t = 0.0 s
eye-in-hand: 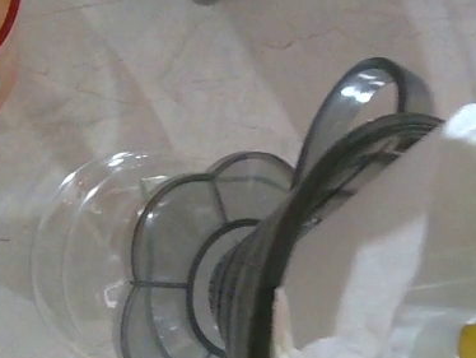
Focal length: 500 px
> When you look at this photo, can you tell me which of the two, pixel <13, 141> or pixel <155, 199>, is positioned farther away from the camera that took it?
The farther one is pixel <13, 141>.
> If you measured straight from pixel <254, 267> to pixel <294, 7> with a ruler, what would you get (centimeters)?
Just about 26 cm.
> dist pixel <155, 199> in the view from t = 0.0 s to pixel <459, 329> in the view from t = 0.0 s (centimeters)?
Estimated: 10 cm.
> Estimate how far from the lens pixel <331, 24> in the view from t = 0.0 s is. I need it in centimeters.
Approximately 34 cm.
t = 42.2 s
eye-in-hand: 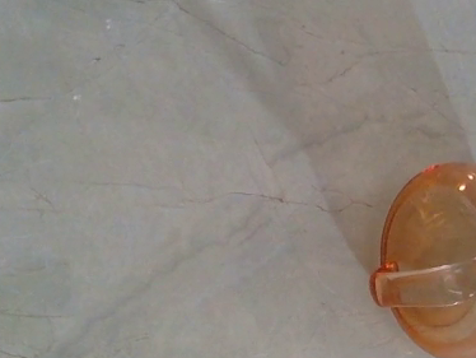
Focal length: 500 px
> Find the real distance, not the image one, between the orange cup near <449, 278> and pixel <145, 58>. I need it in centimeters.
Straight line: 15 cm.
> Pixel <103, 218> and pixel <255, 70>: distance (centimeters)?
Somewhere around 10 cm.
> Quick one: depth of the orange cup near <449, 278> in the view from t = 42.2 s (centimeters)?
About 18 cm.
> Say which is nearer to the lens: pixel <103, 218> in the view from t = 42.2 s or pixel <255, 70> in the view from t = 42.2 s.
Closer: pixel <103, 218> in the view from t = 42.2 s
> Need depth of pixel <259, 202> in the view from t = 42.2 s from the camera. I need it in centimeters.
The camera is 23 cm from pixel <259, 202> in the view from t = 42.2 s.
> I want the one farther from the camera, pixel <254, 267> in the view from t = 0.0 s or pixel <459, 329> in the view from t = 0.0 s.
It's pixel <459, 329> in the view from t = 0.0 s.
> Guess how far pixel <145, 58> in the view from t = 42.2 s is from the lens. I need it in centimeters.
22 cm or so.
